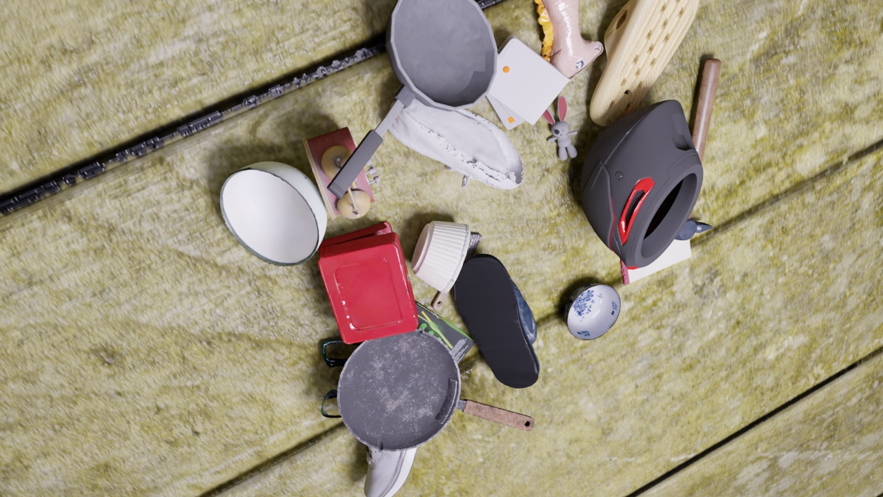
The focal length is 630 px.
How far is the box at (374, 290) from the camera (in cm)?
97.4
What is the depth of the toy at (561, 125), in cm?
102.4
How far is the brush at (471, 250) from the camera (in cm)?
107.0
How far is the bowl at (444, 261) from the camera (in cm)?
99.6
